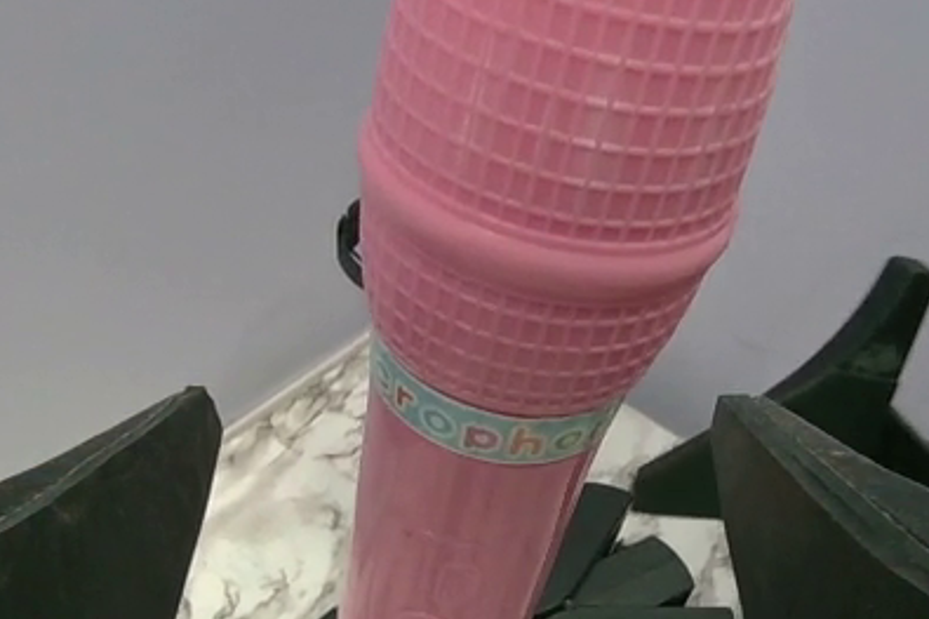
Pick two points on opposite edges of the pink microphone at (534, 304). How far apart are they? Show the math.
True span ≈ 3.8 cm
Endpoints: (361, 261), (669, 338)
Apparent span = √((669 - 361)² + (338 - 261)²) = 317 px
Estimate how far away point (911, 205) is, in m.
0.522
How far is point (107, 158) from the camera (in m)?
0.454
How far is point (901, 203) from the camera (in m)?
0.526
